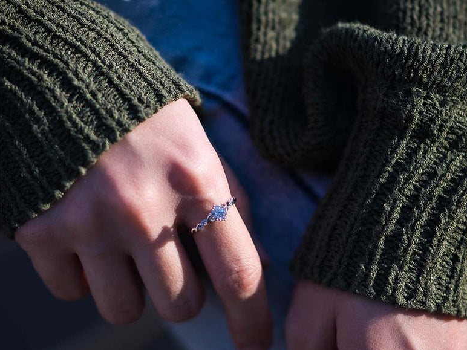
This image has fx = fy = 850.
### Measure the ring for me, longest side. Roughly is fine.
approx. 0.02 meters

